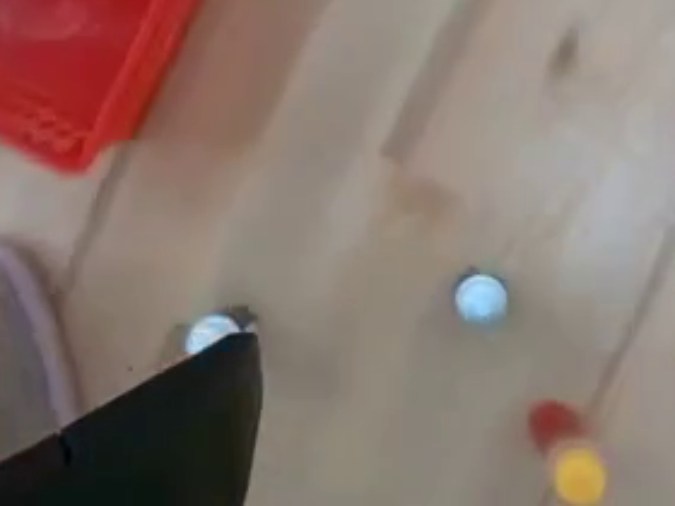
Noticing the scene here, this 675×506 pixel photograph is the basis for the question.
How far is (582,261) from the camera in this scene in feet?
0.98

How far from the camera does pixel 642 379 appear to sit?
11.73 inches

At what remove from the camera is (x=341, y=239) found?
0.31m

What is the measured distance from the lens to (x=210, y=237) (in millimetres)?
319

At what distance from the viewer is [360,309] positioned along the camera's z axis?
313 millimetres

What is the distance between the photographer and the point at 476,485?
31.1 centimetres

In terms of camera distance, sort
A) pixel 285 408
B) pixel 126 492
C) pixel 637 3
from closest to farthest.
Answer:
pixel 126 492 → pixel 637 3 → pixel 285 408

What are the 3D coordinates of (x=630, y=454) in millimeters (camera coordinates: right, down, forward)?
(116, 80, 301)

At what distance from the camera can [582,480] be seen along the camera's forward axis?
242 mm

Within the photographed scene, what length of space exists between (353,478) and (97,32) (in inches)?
8.08

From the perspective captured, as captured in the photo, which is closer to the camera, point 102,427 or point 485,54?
point 102,427

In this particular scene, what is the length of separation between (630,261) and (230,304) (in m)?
0.16

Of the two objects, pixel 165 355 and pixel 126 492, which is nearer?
pixel 126 492

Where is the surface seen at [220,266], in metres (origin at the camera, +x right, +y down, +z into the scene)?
(-0.046, 0.005, 0.320)

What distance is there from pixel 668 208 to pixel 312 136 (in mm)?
142

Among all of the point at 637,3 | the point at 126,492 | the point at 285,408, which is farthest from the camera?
the point at 285,408

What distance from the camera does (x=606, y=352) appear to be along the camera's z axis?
29.9cm

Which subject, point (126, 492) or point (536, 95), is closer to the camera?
point (126, 492)

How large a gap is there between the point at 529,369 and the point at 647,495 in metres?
0.07

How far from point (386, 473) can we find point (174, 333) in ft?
0.34

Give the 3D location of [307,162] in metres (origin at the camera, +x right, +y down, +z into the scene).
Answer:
(-0.011, -0.036, 0.311)

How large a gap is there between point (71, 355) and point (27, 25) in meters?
0.13

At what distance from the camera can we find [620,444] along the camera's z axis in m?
0.30
